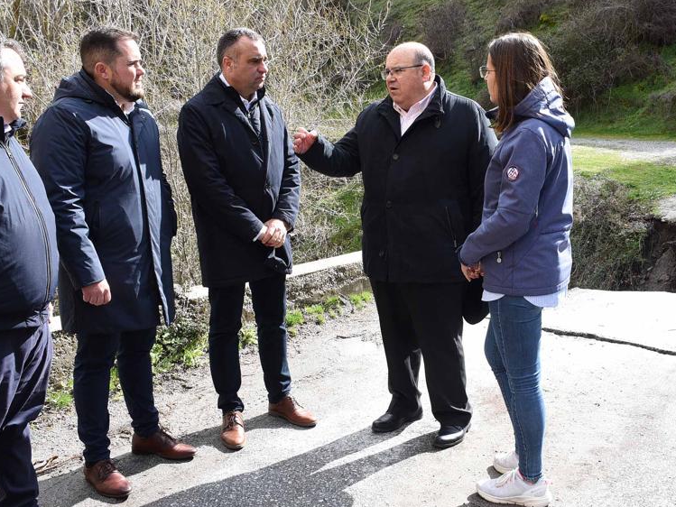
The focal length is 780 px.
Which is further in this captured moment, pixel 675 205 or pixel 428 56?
pixel 675 205

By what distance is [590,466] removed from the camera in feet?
12.1

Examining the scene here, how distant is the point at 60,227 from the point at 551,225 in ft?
6.92

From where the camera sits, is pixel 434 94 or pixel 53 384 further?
pixel 53 384

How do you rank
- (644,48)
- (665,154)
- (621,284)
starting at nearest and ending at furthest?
(621,284)
(665,154)
(644,48)

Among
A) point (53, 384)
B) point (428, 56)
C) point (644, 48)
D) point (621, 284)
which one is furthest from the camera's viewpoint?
point (644, 48)

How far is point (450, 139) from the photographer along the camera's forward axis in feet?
12.9

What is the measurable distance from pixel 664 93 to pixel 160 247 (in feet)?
58.7

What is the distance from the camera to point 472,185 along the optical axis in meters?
4.01

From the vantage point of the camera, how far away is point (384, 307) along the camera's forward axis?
4.28 m

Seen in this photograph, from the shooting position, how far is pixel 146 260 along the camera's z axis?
388 cm

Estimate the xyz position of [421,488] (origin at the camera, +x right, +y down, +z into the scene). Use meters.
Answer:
(0.39, 1.10, 3.65)

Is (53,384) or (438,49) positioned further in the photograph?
(438,49)

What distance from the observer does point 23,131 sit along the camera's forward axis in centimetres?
1111

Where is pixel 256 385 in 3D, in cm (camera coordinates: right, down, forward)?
(-52, 85, 513)

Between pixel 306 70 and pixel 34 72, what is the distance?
4374mm

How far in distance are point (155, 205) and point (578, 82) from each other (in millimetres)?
19582

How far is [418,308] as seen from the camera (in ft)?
13.3

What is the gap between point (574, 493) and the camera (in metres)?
3.47

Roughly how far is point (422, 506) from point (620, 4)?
21.1 meters

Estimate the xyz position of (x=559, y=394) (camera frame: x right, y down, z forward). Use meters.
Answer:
(1.32, 0.85, 4.58)

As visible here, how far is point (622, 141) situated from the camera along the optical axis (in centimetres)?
1735

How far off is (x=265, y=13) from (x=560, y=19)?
1448 centimetres
